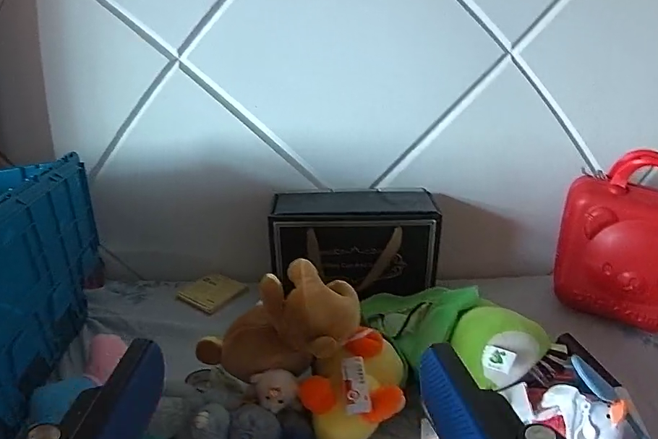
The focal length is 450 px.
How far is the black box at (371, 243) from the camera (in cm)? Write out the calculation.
Actual size ≈ 27.9 cm
Endpoints: (270, 243), (439, 243)
Size in pixels = 439 - 270 = 169 px
Depth = focal length · actual size / size in pixels = 450 · 27.9 / 169 = 74.3 cm
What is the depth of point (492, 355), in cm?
44.2
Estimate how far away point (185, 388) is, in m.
0.495
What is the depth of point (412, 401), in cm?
55.3
